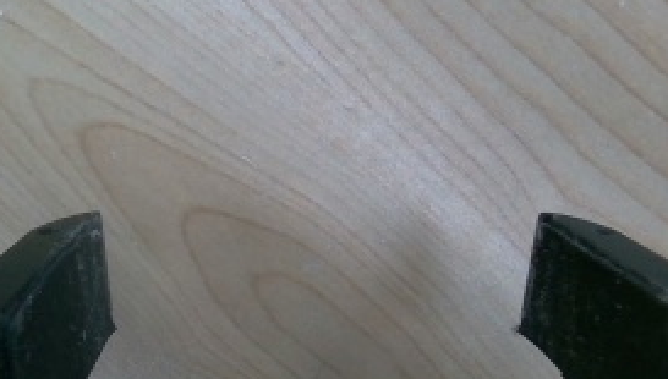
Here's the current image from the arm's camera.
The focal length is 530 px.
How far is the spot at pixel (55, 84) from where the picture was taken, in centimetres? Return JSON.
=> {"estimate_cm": 12}
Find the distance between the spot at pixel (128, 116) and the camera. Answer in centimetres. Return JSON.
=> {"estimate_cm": 12}
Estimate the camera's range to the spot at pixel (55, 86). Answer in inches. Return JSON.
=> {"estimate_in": 5}
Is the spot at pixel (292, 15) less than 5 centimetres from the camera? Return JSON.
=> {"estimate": false}
